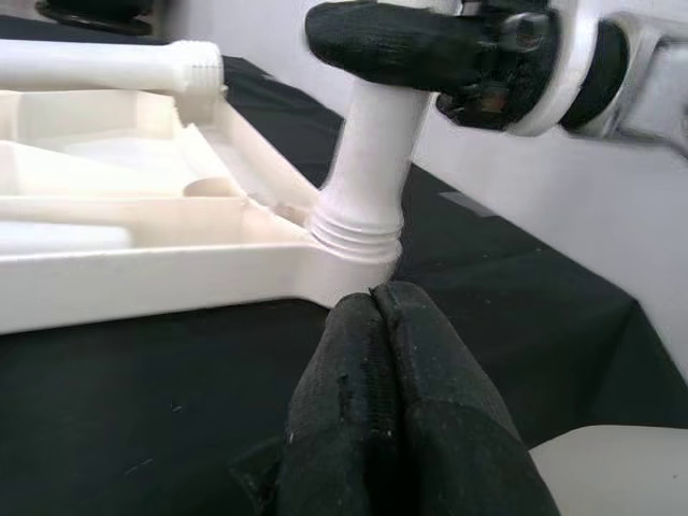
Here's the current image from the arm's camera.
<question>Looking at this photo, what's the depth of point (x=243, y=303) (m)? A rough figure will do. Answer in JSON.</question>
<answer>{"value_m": 0.26}</answer>
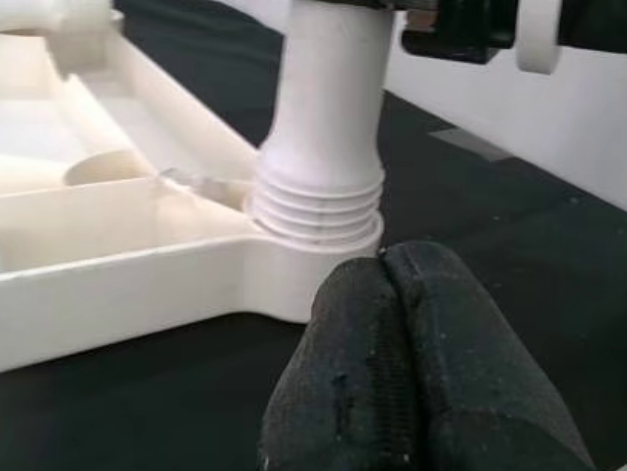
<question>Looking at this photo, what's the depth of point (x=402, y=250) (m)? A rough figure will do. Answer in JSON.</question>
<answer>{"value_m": 0.09}</answer>
